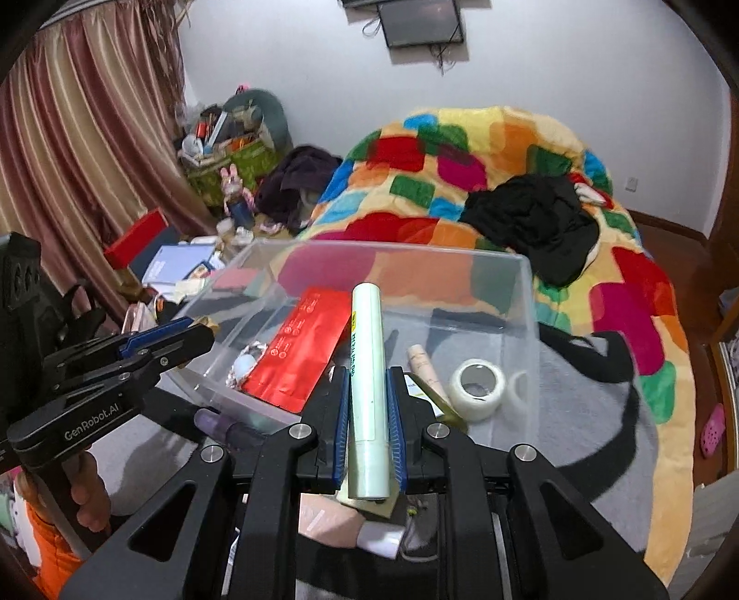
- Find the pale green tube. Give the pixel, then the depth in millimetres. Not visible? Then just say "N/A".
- (367, 369), 116 mm
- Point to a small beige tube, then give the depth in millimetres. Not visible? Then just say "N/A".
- (421, 364), 202 mm
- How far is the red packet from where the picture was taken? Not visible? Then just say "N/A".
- 221 mm
